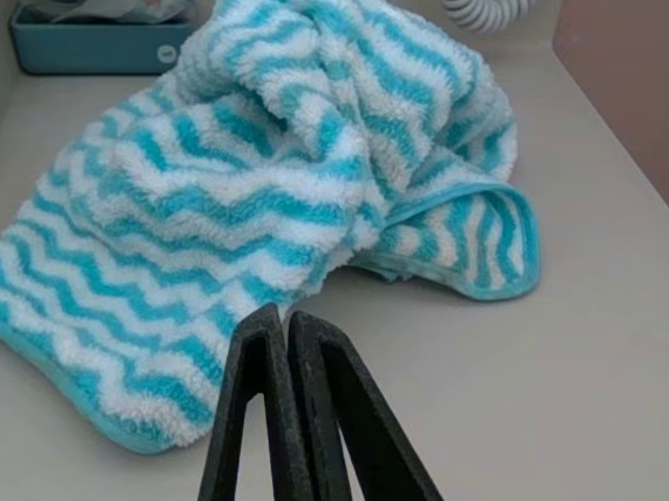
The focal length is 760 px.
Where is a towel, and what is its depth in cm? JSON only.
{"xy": [305, 157], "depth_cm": 27.2}
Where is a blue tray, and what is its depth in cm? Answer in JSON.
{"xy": [60, 49], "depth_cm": 45.2}
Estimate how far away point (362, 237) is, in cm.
26.6
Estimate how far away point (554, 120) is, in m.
0.44
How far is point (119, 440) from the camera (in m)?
0.27
